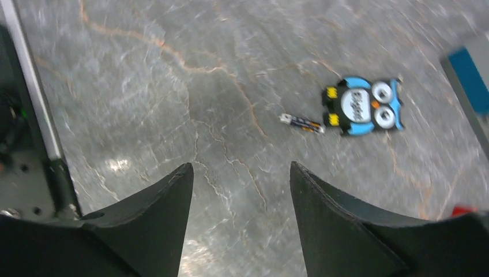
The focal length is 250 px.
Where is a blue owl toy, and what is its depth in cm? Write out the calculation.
Pixel: (362, 104)
Opposite edges: (360, 77), (363, 133)
Size in the image = sqrt((363 - 360)^2 + (133 - 77)^2) = 56 px
Physical size: about 5.2 cm
Distance from the camera = focal length * physical size / size in the image = 250 * 5.2 / 56 = 23.2 cm
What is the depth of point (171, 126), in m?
0.238
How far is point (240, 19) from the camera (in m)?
0.249
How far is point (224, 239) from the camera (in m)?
0.228
